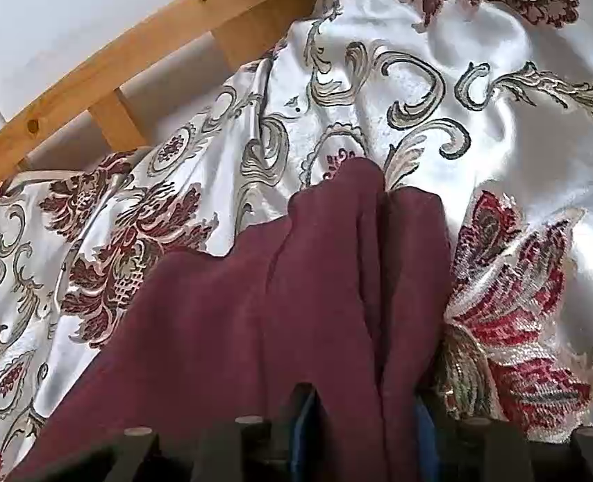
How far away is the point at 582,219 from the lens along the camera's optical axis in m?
0.14

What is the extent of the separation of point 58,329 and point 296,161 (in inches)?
9.65

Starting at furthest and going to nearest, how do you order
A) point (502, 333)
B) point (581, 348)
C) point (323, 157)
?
1. point (323, 157)
2. point (502, 333)
3. point (581, 348)

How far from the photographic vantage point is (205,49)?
0.61 m

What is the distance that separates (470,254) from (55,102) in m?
0.64

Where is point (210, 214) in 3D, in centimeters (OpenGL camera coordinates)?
(-6.7, 2.1, -39.6)

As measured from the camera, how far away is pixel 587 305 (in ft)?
0.40

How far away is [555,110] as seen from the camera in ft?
0.72

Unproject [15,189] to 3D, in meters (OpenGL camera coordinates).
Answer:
(-0.409, 0.080, -0.666)

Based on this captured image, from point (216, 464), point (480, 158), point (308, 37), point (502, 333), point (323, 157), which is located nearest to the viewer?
point (216, 464)

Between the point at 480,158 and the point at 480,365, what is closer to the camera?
the point at 480,365

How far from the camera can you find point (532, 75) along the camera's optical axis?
234 millimetres

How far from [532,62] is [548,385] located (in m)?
0.18

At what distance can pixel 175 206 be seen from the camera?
422mm

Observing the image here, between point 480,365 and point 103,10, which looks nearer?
point 480,365

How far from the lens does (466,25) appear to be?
28.9 centimetres

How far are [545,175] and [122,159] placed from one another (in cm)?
53.9

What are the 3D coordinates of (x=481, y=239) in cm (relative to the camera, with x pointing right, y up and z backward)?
(6.3, 0.1, -16.8)

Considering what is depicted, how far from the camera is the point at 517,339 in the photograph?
0.14 m

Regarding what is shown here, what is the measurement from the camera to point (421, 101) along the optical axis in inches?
11.65

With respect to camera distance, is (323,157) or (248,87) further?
(248,87)

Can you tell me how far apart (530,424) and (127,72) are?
0.62 meters

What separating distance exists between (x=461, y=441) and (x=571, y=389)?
0.06 metres
